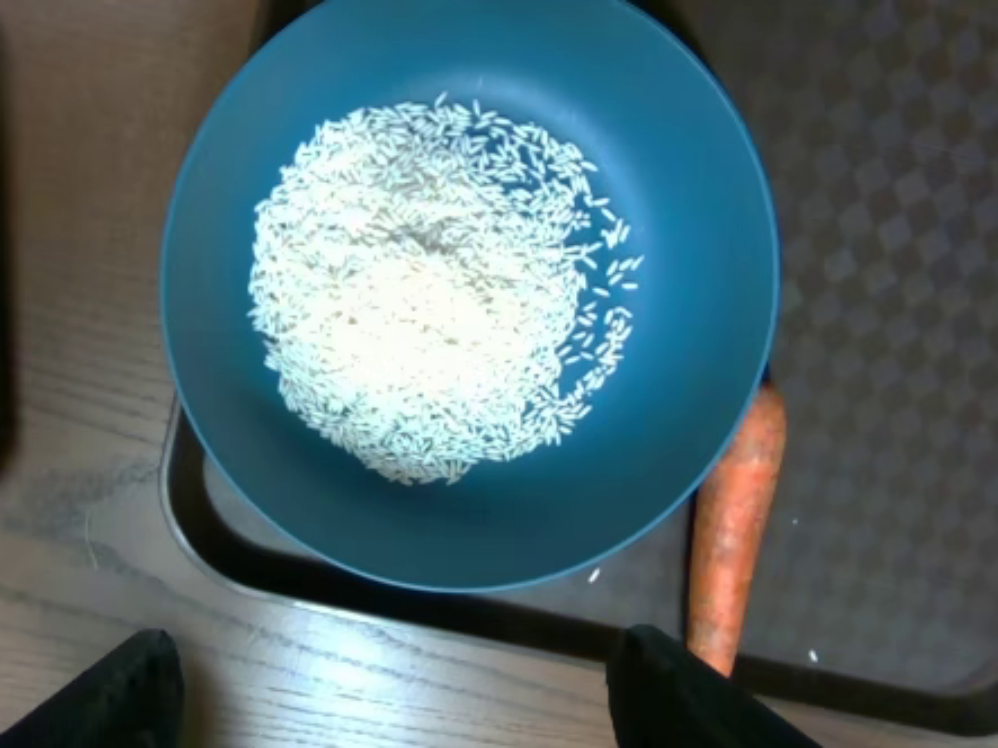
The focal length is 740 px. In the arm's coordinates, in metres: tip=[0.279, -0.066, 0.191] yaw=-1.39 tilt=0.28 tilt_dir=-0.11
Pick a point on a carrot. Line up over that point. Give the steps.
Carrot: at (735, 496)
Going straight down, the gripper lands at: (355, 397)
Offset right in the picture ≈ 0.146 m
Offset up in the picture ≈ -0.036 m
Picture right, in the arm's axes = (cos(yaw), sin(yaw)) = (cos(-1.39), sin(-1.39)) = (0.180, -0.984)
Picture up, in the arm's axes = (-sin(yaw), cos(yaw)) = (0.984, 0.180)
Move = offset right × picture right + offset up × picture up = 0.146 × (0.180, -0.984) + (-0.036) × (0.984, 0.180) = (-0.009, -0.150) m
Target = tip + move = (0.279, -0.066) + (-0.009, -0.150) = (0.270, -0.216) m
Distance to move = √((-0.009)² + (-0.150)²) = 0.150 m
Lined up before moving (within 0.02 m)? 0.150 ≥ 0.02, so no
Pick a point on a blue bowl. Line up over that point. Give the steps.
Blue bowl: at (568, 64)
Going straight down, the gripper lands at: (355, 397)
Offset right in the picture ≈ 0.073 m
Offset up in the picture ≈ 0.120 m
Picture right, in the arm's axes = (cos(yaw), sin(yaw)) = (cos(-1.39), sin(-1.39)) = (0.180, -0.984)
Picture up, in the arm's axes = (-sin(yaw), cos(yaw)) = (0.984, 0.180)
Move = offset right × picture right + offset up × picture up = 0.073 × (0.180, -0.984) + 0.120 × (0.984, 0.180) = (0.131, -0.050) m
Target = tip + move = (0.279, -0.066) + (0.131, -0.050) = (0.410, -0.116) m
Distance to move = √(0.131² + (-0.050)²) = 0.140 m
Lined up before moving (within 0.02 m)? 0.140 ≥ 0.02, so no
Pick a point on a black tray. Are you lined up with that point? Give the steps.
Black tray: at (945, 336)
Going straight down, the gripper lands at: (355, 397)
Offset right in the picture ≈ 0.244 m
Offset up in the picture ≈ 0.024 m
Picture right, in the arm's axes = (cos(yaw), sin(yaw)) = (cos(-1.39), sin(-1.39)) = (0.180, -0.984)
Picture up, in the arm's axes = (-sin(yaw), cos(yaw)) = (0.984, 0.180)
Move = offset right × picture right + offset up × picture up = 0.244 × (0.180, -0.984) + 0.024 × (0.984, 0.180) = (0.068, -0.236) m
Target = tip + move = (0.279, -0.066) + (0.068, -0.236) = (0.347, -0.302) m
Distance to move = √(0.068² + (-0.236)²) = 0.246 m
Lined up (within 0.02 m)? 0.246 ≥ 0.02, so no
